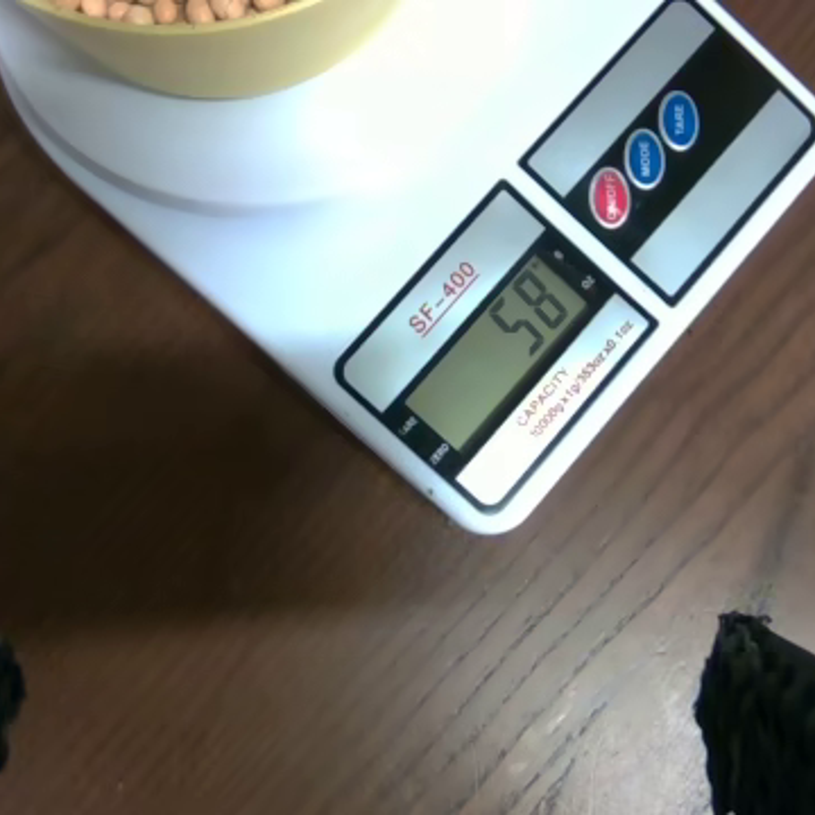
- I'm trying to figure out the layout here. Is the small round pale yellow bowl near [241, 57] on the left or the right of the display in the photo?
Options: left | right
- left
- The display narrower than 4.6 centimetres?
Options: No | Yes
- Yes
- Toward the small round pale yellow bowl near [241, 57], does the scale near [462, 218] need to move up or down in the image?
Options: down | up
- up
